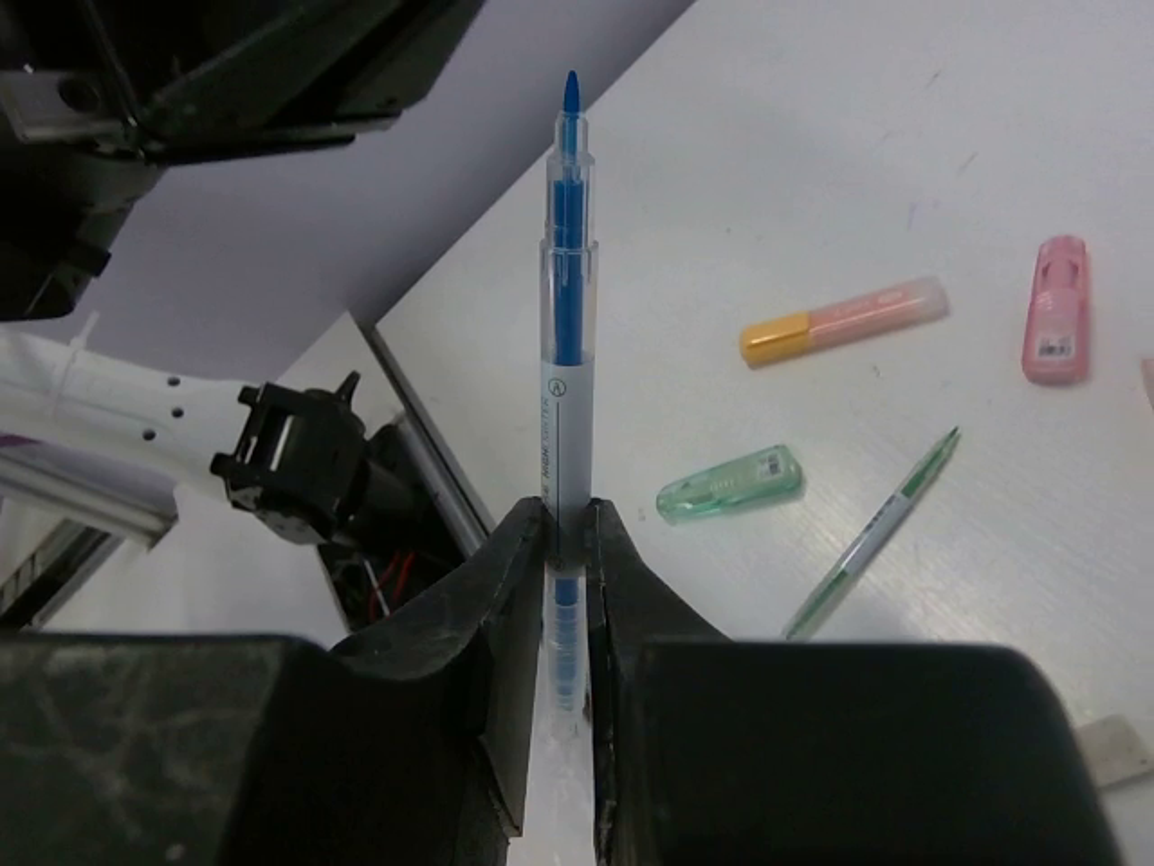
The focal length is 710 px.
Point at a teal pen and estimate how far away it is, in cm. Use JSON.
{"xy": [875, 533], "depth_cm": 35.3}
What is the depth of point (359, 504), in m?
0.47
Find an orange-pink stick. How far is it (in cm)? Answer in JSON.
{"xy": [842, 322], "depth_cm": 41.0}
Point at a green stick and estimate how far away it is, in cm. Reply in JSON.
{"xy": [729, 484], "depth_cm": 39.9}
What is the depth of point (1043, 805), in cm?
3.0
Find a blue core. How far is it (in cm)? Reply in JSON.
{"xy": [565, 343], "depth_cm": 12.5}
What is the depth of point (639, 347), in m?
0.50
